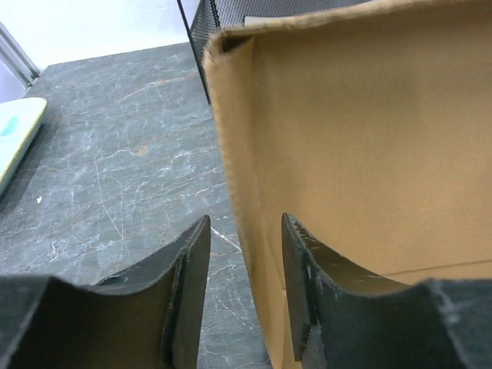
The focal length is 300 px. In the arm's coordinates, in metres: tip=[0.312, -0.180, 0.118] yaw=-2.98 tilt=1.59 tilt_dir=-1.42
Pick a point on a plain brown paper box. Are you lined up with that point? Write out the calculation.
Plain brown paper box: pixel (352, 111)
Where the gripper would land, going straight down: (269, 301)
Offset right in the image ~ 0.065 m
Offset up in the image ~ 0.067 m
Image right, in the arm's axes = (cos(yaw), sin(yaw)) = (cos(-2.98), sin(-2.98)) = (-0.987, -0.161)
Image up, in the arm's axes = (-sin(yaw), cos(yaw)) = (0.161, -0.987)
Move = offset right * image right + offset up * image up = 0.065 * (-0.987, -0.161) + 0.067 * (0.161, -0.987) = (-0.053, -0.077) m
Goal = tip + move = (0.312, -0.180) + (-0.053, -0.077) = (0.259, -0.257) m
Length of the move = sqrt((-0.053)**2 + (-0.077)**2) = 0.093 m
Lined up (within 0.02 m)? 0.093 >= 0.02, so no
